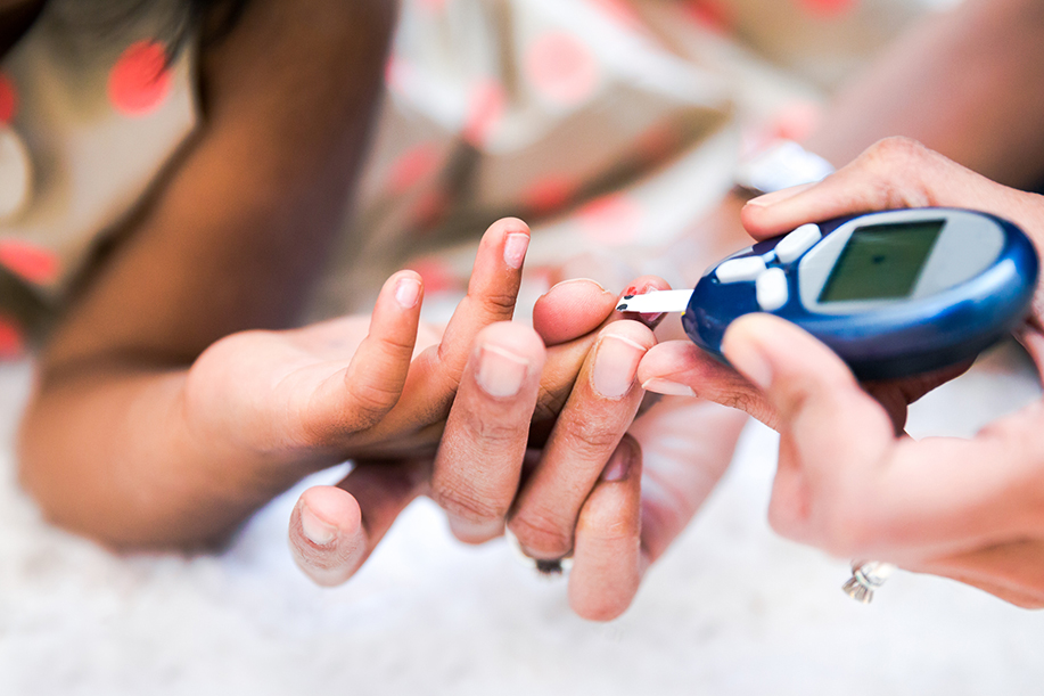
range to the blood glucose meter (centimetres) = 22
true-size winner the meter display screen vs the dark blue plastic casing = dark blue plastic casing
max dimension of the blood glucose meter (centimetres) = 9
